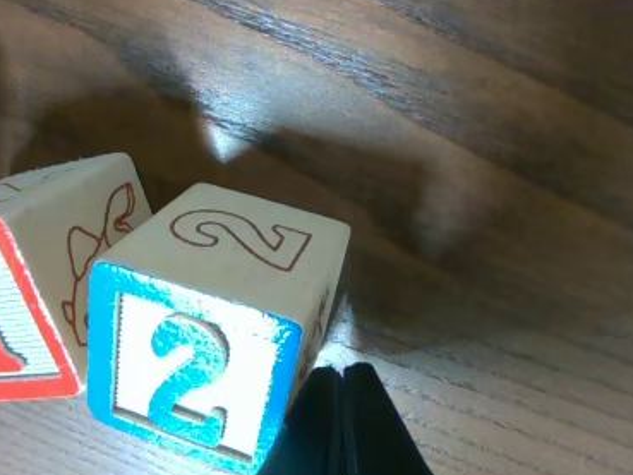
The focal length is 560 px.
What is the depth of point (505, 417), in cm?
10.2
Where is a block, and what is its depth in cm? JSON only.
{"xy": [211, 285], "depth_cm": 7.1}
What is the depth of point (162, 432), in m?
0.079
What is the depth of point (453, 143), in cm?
8.6
